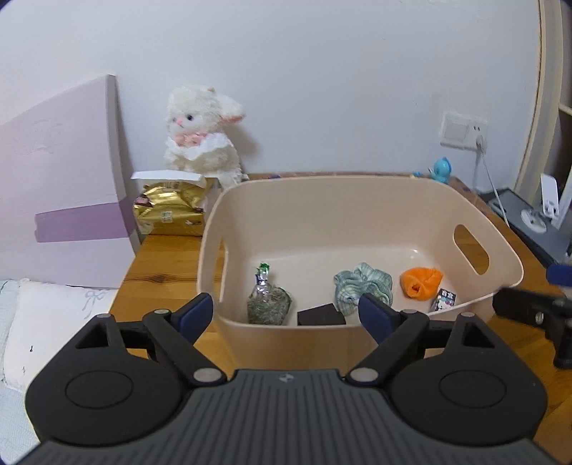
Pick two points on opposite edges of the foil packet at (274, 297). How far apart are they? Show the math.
Real size ≈ 4.6 cm
Edge pixels: (251, 291), (291, 303)
Apparent size = √((291 - 251)² + (303 - 291)²) = 42 px
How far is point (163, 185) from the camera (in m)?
0.405
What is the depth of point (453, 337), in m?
0.071
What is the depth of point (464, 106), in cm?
51.6
